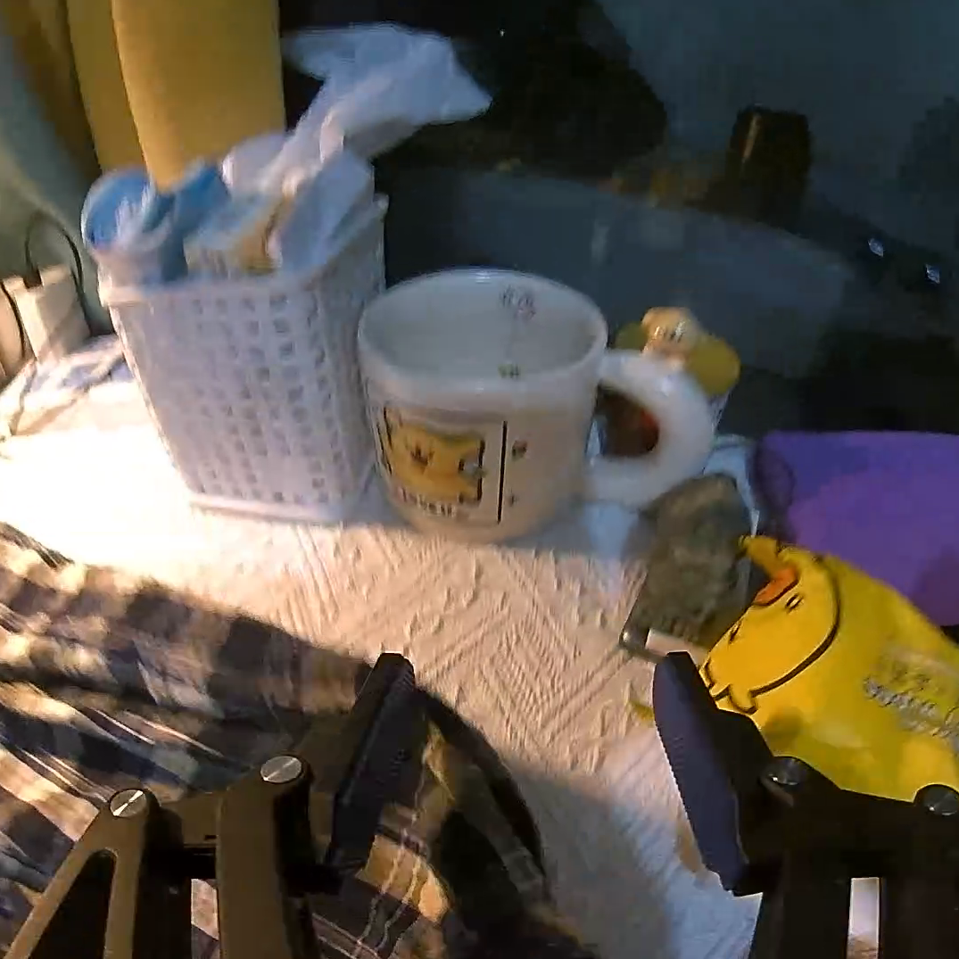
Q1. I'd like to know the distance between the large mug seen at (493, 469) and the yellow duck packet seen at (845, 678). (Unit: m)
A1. 0.14 m.

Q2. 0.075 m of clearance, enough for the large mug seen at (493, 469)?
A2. No.

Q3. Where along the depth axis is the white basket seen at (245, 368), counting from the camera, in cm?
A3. 17 cm.

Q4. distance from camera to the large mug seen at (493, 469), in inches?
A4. 8 in.

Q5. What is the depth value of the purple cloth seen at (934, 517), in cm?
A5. 23 cm.

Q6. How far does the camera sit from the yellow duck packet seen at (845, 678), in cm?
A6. 13 cm.

